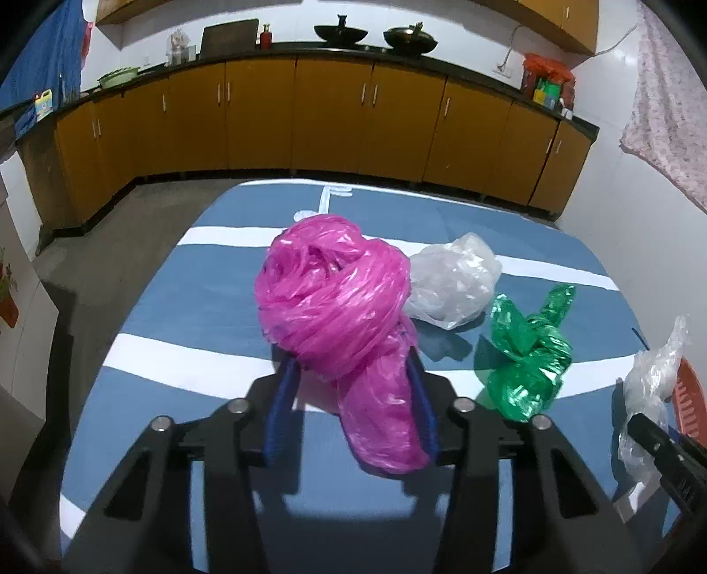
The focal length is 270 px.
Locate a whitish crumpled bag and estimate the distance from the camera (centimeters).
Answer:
(455, 278), 14.2 centimeters

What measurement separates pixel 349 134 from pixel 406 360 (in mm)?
1404

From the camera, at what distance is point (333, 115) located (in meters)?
1.17

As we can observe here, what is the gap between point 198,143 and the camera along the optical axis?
119.4cm

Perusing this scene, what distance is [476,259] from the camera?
0.15 meters

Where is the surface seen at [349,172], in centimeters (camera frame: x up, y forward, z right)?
(63.8, 140.1, -1.4)

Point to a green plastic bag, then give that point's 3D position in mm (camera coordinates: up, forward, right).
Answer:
(526, 358), at (-40, 129, 100)

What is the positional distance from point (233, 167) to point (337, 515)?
1.62m

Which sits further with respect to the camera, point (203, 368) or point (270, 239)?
point (270, 239)

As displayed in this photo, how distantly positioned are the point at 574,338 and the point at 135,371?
13.22 inches

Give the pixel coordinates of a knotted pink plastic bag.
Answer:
(336,305)

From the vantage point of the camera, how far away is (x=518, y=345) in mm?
136

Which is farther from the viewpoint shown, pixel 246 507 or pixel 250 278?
pixel 250 278

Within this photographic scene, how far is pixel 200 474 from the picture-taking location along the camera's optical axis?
9.3 cm

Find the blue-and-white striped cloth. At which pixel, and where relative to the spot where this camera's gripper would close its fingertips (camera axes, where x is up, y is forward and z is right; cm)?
[186,309], offset (2.0, 3.0, -11.3)

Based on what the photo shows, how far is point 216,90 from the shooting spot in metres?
0.99

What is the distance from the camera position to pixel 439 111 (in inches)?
44.55

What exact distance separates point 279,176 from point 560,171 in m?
1.80

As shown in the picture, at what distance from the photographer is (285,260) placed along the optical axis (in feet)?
0.37

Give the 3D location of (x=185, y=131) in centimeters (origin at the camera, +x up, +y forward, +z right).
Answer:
(88.4, 113.0, -93.9)
